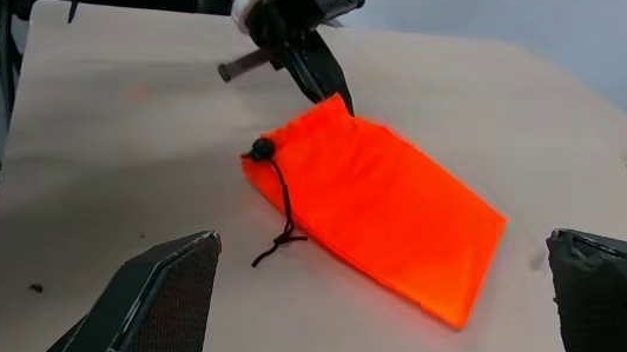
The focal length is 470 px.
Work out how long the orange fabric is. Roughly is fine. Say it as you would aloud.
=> nineteen centimetres
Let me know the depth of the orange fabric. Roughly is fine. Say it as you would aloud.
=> thirty-five centimetres
